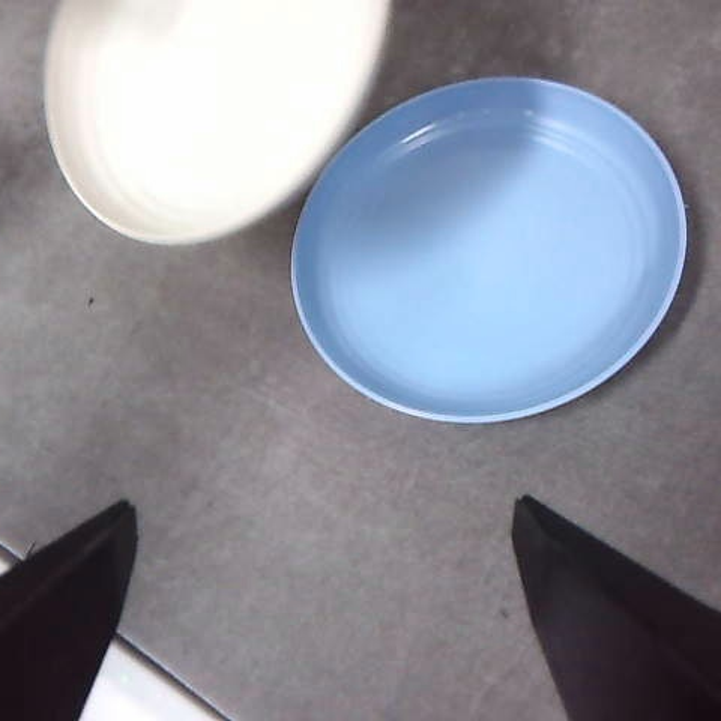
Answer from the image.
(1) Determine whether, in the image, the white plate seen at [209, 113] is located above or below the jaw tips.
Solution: Above
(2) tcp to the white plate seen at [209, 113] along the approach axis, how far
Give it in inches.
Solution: Roughly 10.8 inches
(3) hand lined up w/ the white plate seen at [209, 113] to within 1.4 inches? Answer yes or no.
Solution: No
